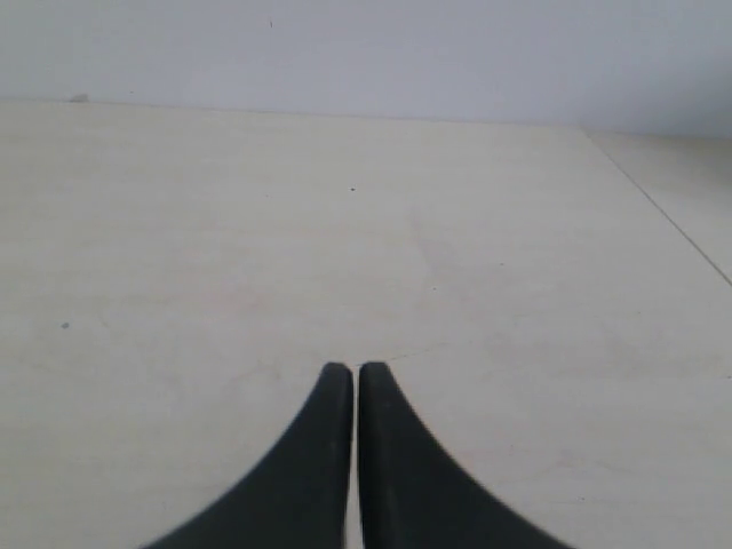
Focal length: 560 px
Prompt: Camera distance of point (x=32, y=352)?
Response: That's 33.0 cm.

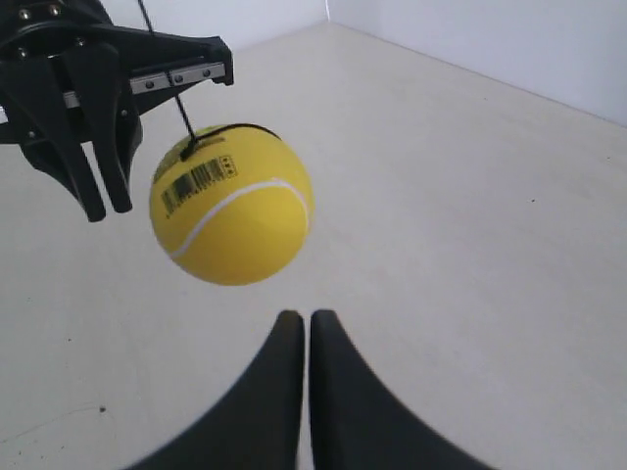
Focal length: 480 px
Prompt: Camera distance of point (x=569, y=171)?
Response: That's 40.9 cm.

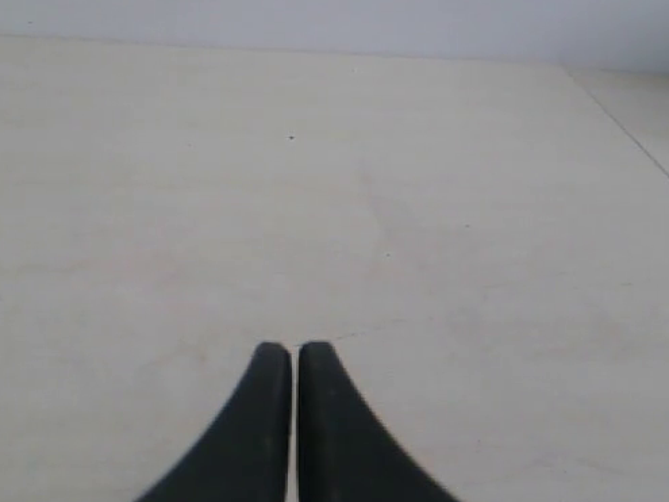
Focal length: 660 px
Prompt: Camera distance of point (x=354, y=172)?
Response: That's 48.4 cm.

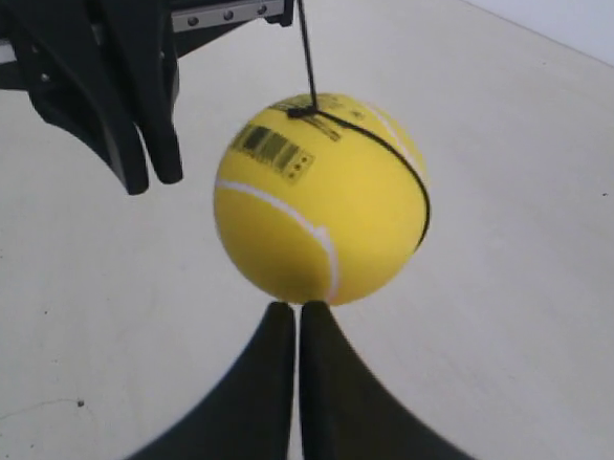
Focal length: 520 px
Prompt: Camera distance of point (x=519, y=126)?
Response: That's 42.2 cm.

